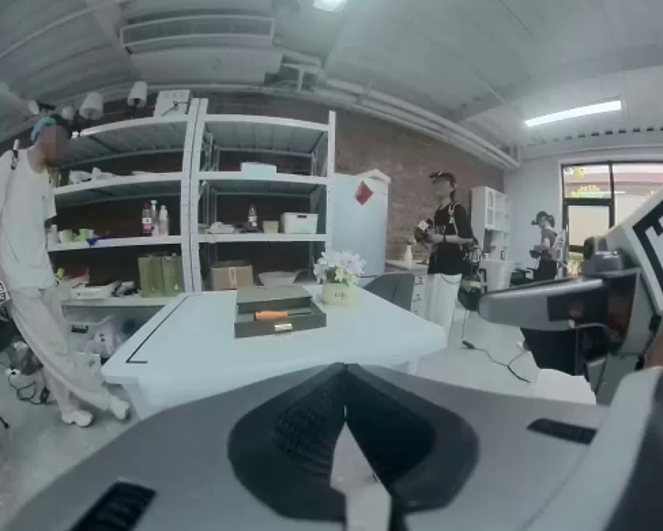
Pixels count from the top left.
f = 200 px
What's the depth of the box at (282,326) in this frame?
0.5 m

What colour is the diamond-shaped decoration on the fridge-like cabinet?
Red

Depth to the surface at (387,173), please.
2.3 m

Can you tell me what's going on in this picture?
A gripper faces a table holding an open box and a potted plant, in a workshop-like room with storage shelves and a few people standing around.

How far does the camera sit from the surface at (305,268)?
2.2 m

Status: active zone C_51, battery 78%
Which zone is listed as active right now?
C_51

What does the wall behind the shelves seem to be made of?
Brick

